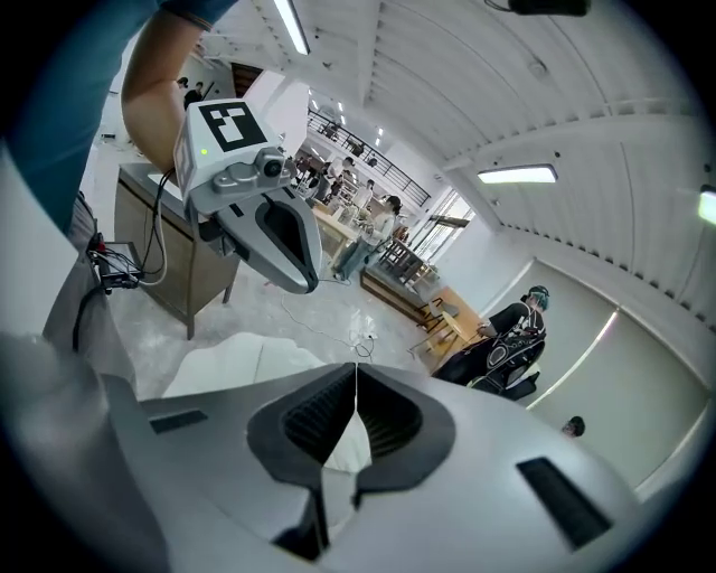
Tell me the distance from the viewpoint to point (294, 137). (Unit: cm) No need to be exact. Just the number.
445

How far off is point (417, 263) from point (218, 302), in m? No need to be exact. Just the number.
3.82

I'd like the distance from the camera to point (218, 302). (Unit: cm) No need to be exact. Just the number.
105

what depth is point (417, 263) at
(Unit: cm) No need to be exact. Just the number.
392

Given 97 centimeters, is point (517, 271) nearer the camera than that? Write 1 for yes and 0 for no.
0

